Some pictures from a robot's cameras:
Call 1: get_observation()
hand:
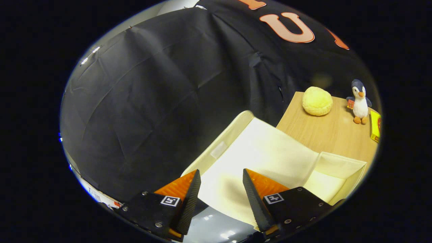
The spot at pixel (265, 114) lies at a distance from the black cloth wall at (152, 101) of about 93 cm.
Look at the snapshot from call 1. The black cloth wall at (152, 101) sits 49 cm from the camera.
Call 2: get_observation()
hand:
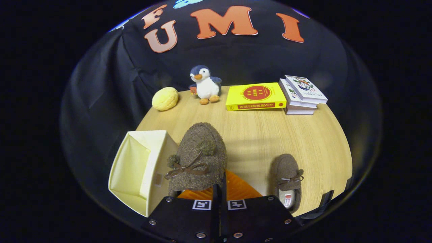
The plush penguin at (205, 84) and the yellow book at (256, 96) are 26 cm apart.
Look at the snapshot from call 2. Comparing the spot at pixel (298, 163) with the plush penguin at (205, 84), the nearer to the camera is the spot at pixel (298, 163).
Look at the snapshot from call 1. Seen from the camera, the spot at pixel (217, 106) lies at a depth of 70 cm.
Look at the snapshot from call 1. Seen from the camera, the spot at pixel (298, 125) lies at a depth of 45 cm.
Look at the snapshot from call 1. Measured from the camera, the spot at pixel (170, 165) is 62 cm away.
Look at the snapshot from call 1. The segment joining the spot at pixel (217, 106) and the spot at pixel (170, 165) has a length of 54 cm.
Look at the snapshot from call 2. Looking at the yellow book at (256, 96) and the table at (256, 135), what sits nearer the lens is the table.
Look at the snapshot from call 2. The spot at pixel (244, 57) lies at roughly 51 cm from the camera.
